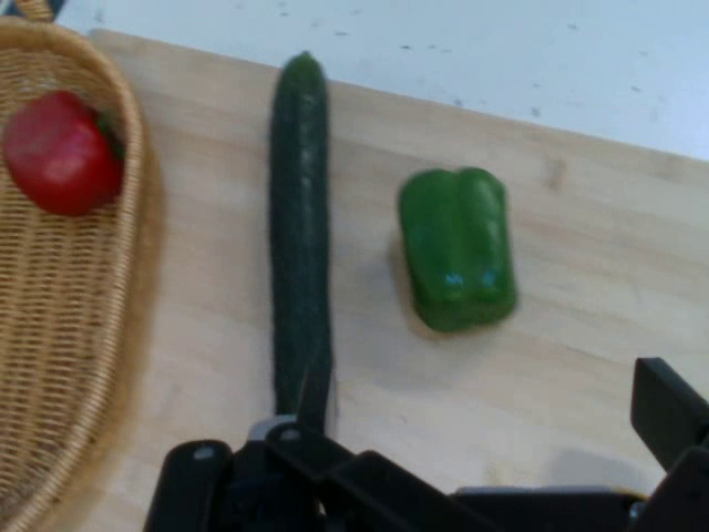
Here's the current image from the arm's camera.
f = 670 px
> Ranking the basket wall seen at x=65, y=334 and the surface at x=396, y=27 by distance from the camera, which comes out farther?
The surface at x=396, y=27
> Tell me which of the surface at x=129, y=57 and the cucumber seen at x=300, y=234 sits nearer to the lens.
The cucumber seen at x=300, y=234
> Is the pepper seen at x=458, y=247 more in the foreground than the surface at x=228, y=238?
Yes
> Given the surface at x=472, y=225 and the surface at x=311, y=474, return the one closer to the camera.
The surface at x=311, y=474
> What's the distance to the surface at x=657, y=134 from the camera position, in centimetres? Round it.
~42cm
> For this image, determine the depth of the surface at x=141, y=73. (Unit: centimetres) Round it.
~52cm
